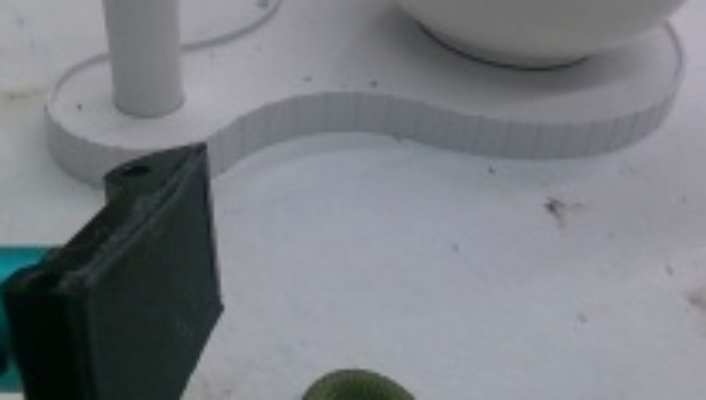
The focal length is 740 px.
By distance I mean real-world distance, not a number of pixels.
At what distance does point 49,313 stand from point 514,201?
180mm

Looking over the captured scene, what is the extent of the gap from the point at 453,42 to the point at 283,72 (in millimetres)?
63

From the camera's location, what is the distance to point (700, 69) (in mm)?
319

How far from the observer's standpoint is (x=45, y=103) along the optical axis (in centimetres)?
24.7

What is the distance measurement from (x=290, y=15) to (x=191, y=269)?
0.675 ft

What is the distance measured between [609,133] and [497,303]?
0.092m

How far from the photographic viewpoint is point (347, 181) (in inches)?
9.13

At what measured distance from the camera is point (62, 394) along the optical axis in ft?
0.243

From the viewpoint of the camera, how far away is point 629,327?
19.7 centimetres

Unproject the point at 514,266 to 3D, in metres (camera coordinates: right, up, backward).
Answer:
(0.047, -0.019, -0.211)

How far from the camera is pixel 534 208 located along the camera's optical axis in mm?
231

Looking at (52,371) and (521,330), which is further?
(521,330)

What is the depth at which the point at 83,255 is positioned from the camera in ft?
0.253

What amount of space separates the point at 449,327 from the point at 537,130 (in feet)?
0.287

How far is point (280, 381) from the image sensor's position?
0.174 metres

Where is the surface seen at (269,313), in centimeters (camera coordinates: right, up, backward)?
(-2.1, -2.9, -18.9)

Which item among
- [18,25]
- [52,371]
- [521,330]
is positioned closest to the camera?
[52,371]

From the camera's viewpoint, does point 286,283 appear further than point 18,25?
No

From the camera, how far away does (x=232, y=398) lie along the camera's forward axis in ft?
0.556

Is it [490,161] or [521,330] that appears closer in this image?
[521,330]

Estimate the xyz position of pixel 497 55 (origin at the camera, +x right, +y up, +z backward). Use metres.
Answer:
(0.052, 0.052, -0.260)

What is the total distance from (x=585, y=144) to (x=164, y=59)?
14.2cm

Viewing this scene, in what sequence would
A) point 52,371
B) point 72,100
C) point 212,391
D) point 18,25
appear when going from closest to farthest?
point 52,371, point 212,391, point 72,100, point 18,25
